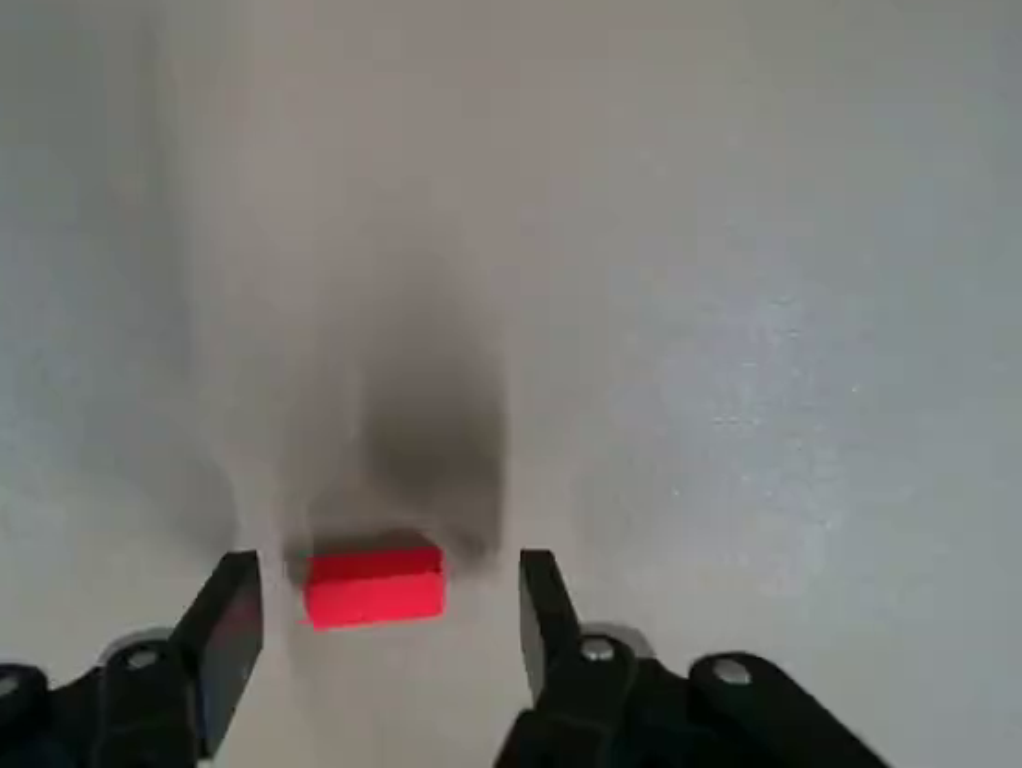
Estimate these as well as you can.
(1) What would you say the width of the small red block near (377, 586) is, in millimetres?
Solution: 16 millimetres.
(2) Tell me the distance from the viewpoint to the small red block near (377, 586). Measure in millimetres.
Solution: 160 millimetres.
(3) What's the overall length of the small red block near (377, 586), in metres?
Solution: 0.03 metres.
